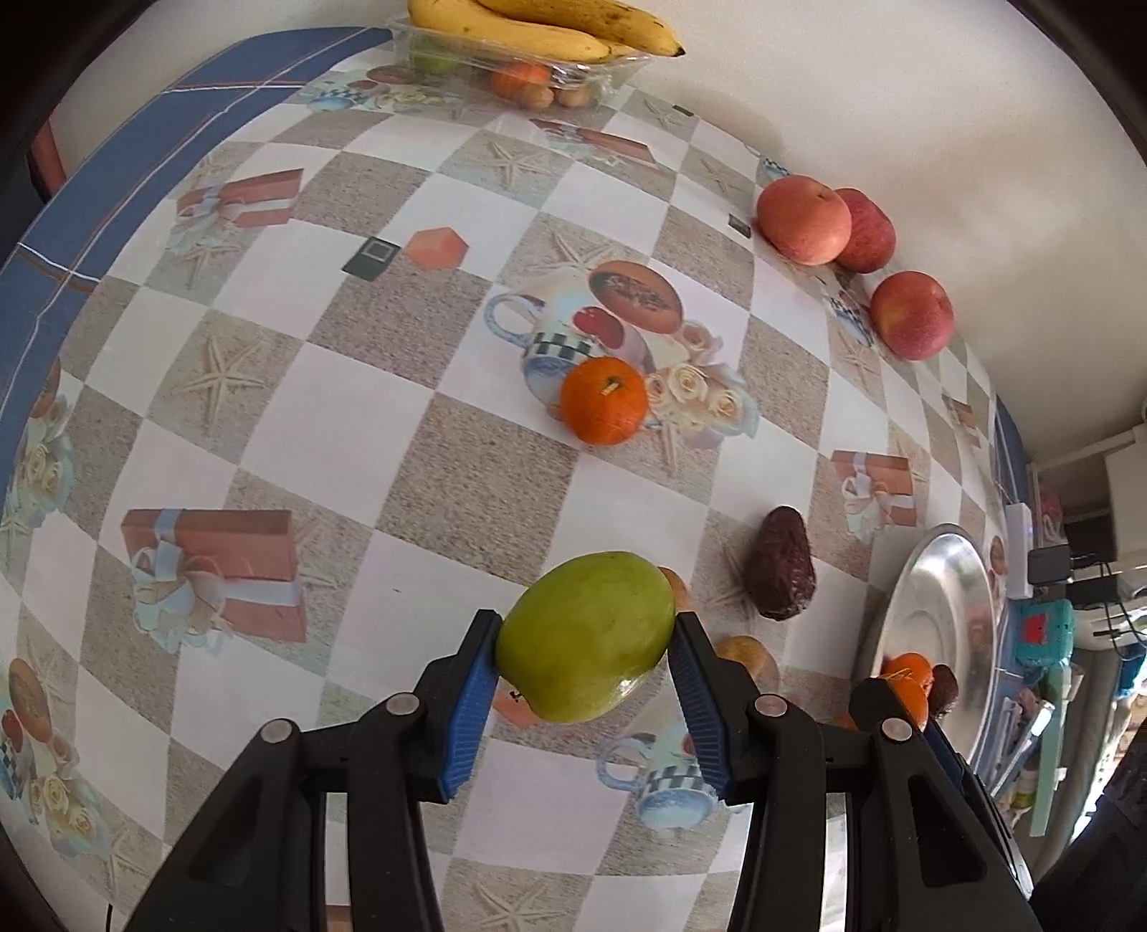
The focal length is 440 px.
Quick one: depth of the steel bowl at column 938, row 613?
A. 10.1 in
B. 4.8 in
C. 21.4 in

A.

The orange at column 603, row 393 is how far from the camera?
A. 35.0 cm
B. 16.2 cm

B.

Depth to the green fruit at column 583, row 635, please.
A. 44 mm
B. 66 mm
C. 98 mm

C.

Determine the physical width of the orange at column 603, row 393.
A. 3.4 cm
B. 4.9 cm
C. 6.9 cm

A.

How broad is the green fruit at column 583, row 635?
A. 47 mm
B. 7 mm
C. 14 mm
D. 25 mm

A.

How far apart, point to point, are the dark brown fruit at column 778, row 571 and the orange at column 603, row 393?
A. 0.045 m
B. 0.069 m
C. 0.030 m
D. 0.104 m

D.

